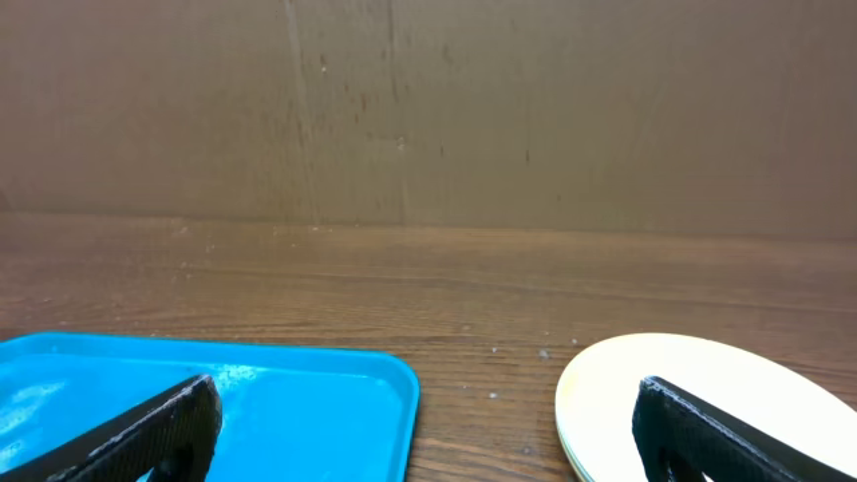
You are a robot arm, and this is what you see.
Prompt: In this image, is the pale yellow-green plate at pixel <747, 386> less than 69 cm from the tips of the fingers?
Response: yes

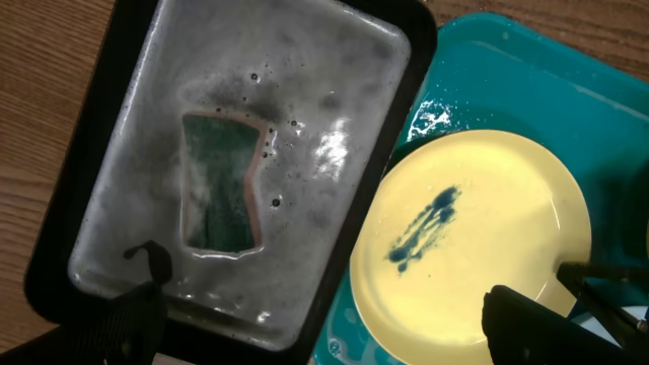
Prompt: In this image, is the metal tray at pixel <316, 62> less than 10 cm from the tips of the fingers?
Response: no

